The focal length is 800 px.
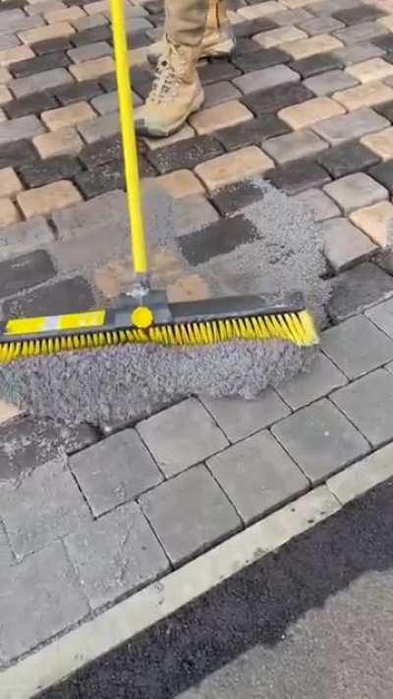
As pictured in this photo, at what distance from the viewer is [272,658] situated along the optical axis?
159 cm

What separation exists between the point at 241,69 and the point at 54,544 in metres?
2.07

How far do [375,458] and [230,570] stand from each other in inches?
17.5

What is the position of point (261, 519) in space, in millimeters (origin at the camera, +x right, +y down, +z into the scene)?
(146, 380, 1783)

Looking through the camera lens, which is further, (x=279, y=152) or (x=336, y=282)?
(x=279, y=152)

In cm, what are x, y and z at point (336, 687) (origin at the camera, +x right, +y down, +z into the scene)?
(27, 66, 155)

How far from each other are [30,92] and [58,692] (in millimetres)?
2239

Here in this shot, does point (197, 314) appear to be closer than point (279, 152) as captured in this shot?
Yes

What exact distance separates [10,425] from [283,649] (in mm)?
854

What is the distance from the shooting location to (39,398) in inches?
77.7

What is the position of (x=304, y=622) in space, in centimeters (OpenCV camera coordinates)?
(22, 56, 164)

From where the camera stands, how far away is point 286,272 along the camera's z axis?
89.6 inches

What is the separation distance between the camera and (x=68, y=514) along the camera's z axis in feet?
5.90

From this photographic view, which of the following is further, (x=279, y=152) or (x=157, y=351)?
(x=279, y=152)

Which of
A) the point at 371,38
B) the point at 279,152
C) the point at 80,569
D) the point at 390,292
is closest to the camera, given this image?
the point at 80,569

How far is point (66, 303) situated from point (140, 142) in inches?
32.9

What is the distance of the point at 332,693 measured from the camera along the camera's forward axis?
154 centimetres

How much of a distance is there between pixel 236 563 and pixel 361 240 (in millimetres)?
1091

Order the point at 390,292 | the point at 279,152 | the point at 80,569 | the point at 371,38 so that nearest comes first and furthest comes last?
the point at 80,569 < the point at 390,292 < the point at 279,152 < the point at 371,38

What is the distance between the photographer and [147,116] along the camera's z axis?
2746 millimetres

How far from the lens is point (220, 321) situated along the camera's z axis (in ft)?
6.46

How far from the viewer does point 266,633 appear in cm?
163

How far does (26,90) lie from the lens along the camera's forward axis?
9.98 feet
